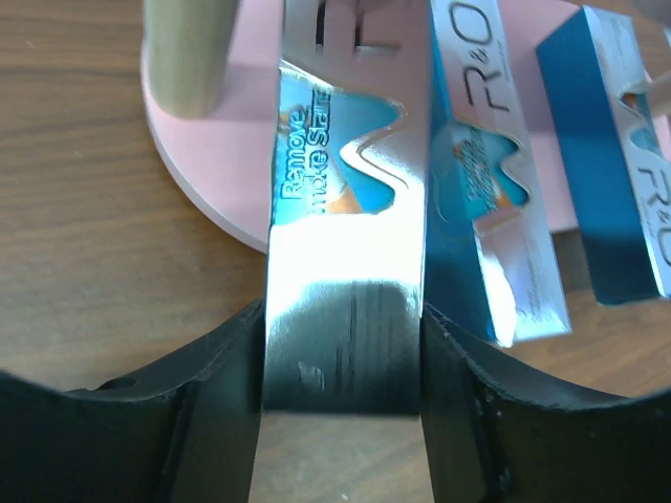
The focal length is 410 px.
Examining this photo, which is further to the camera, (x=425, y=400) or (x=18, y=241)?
(x=18, y=241)

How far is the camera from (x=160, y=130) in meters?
0.175

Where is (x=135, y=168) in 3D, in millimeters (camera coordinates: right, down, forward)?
(-100, -43, 196)

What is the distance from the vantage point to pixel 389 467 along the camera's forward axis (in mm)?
212

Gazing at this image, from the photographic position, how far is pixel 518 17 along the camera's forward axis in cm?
29.5

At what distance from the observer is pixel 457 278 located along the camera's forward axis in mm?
190

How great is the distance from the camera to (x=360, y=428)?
211 millimetres

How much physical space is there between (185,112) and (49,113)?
6.7cm

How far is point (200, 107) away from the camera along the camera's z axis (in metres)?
0.176

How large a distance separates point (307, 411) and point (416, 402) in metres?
0.030

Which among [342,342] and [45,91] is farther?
[45,91]

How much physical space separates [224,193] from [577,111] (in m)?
0.230

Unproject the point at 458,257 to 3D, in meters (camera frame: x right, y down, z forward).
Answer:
(0.053, 0.000, 0.189)

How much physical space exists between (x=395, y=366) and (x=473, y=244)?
86 mm

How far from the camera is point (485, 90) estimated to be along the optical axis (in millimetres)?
202

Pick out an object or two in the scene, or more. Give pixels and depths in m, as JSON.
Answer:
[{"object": "silver carton", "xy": [346, 241], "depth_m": 0.118}, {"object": "blue carton", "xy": [483, 190], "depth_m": 0.188}, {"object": "pale post", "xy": [189, 52], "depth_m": 0.147}]

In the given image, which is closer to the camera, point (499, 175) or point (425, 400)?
point (425, 400)

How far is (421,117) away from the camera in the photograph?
0.121 metres
